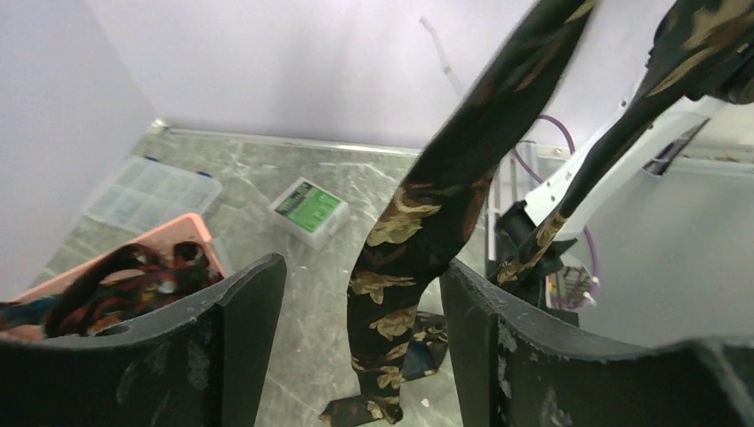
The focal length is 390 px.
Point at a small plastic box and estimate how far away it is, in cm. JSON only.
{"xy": [307, 211], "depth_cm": 61.5}
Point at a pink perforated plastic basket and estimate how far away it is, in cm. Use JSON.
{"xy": [184, 229], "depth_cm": 57.5}
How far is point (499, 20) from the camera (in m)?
0.563
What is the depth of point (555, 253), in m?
0.454
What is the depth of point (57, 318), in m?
0.474
